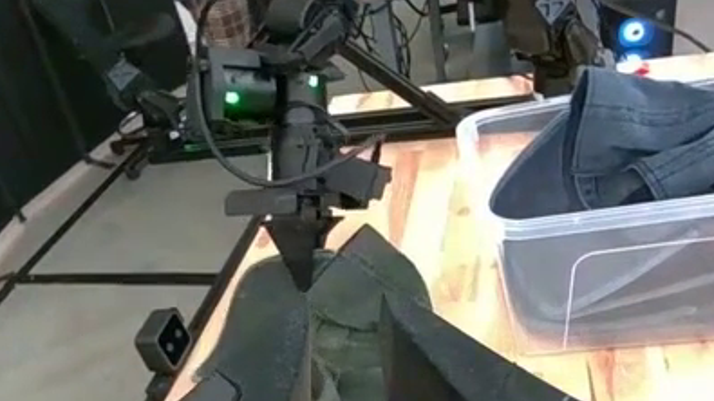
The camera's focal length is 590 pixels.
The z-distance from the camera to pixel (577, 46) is 0.736 meters.
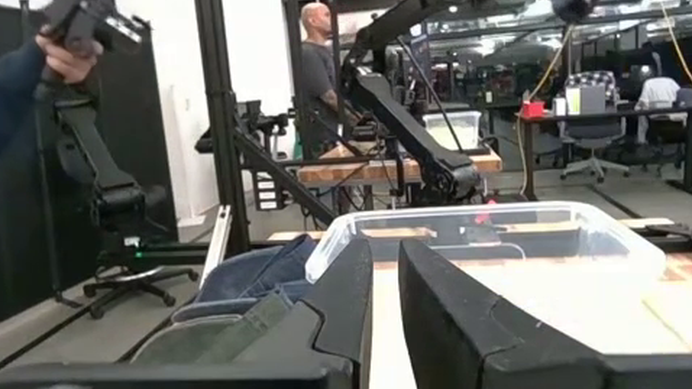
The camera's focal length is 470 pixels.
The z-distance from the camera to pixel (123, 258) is 0.877 meters.
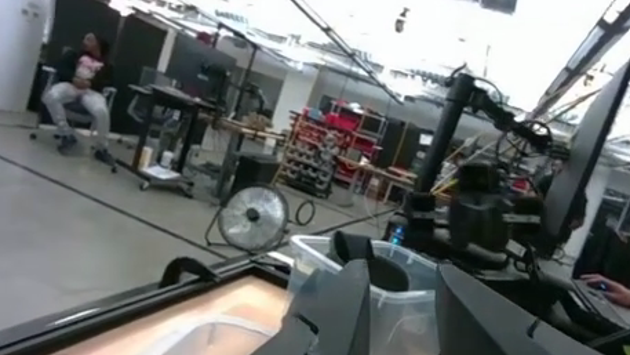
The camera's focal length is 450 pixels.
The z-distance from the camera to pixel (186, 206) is 3.556 meters.
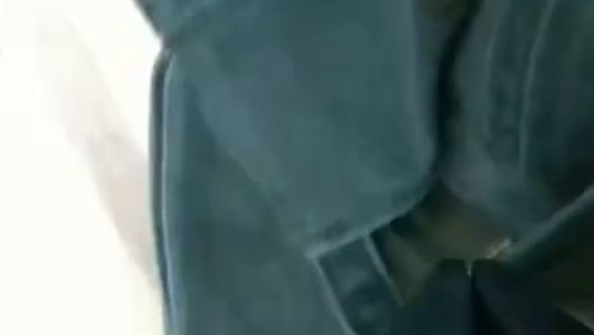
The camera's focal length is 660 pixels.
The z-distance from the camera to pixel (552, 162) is 0.146 meters.
